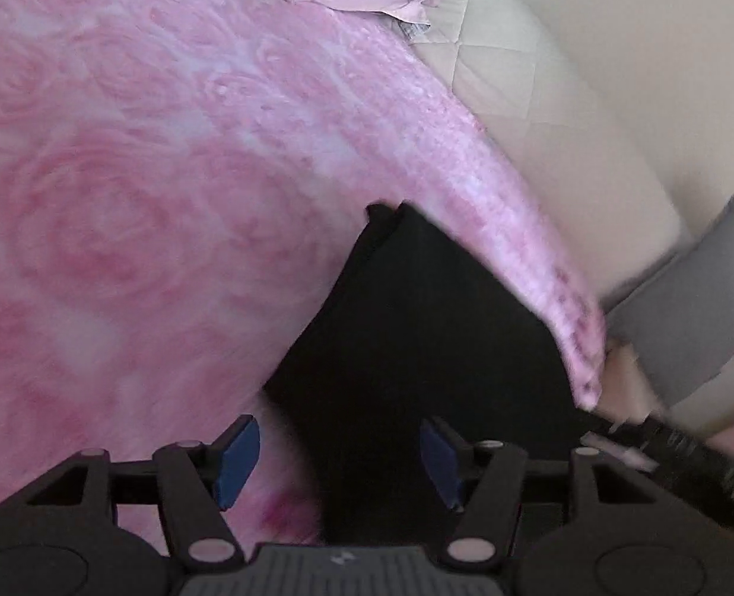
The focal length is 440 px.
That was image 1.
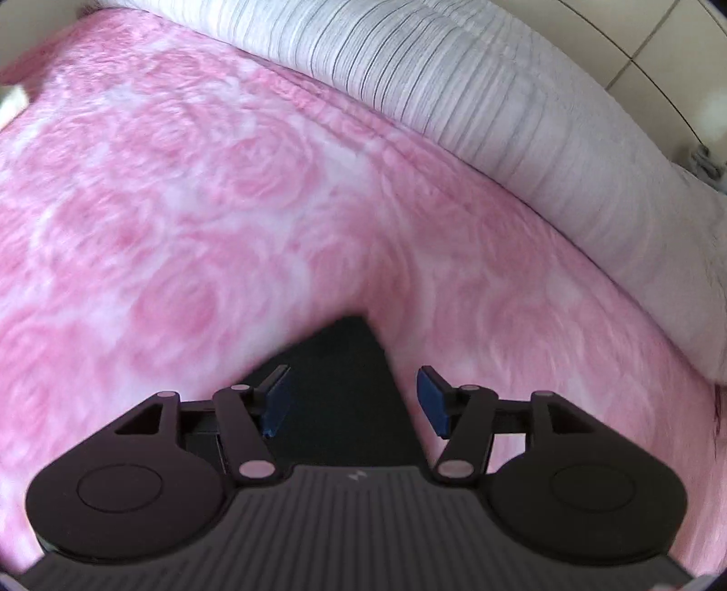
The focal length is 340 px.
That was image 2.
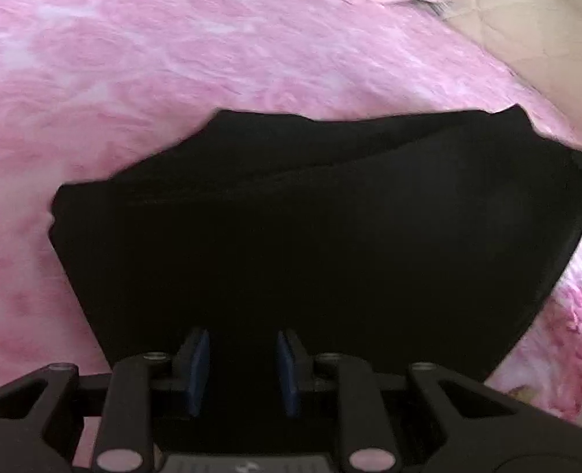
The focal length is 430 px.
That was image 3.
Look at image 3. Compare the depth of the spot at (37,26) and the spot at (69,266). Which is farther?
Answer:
the spot at (37,26)
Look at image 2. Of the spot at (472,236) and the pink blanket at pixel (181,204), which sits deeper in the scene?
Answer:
My answer is the spot at (472,236).
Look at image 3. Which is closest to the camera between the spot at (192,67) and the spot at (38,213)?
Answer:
The spot at (38,213) is closer to the camera.
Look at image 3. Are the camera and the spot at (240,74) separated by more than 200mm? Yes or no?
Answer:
Yes
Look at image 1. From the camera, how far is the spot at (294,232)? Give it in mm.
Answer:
It's roughly 292mm from the lens.
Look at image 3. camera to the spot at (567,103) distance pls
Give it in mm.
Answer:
Its depth is about 867mm.
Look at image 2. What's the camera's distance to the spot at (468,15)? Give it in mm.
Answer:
The spot at (468,15) sits about 347mm away.
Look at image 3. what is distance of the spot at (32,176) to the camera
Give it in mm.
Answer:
239mm, roughly.
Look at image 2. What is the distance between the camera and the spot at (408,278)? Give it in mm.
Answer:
Maybe 267mm.
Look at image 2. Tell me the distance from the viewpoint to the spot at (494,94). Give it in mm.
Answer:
Maybe 293mm.
